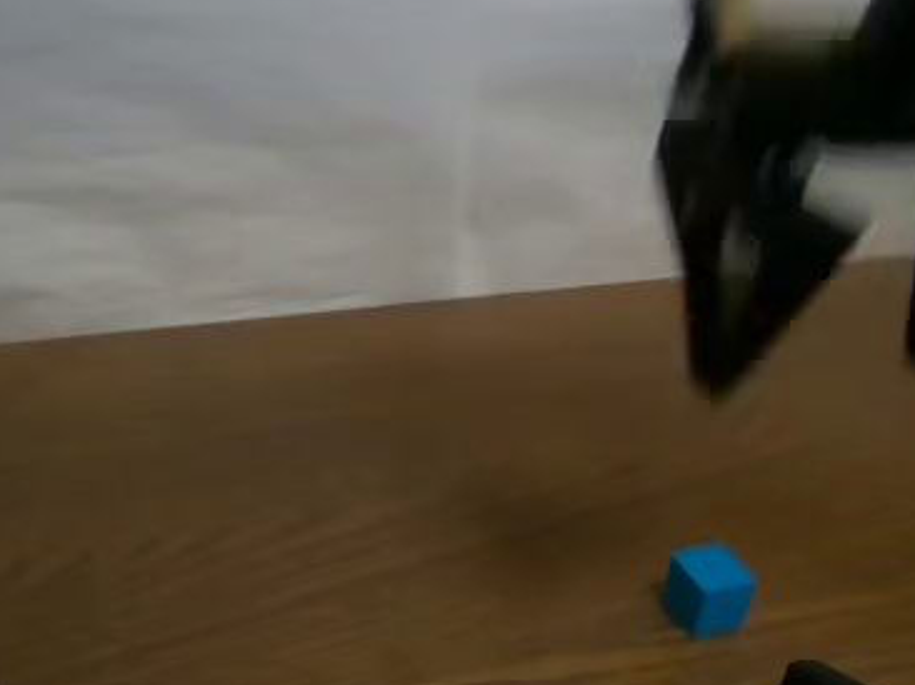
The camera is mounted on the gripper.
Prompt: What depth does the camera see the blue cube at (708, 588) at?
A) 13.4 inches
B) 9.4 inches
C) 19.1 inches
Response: A

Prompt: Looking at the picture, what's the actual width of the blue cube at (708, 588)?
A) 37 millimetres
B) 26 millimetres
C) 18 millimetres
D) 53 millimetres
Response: A

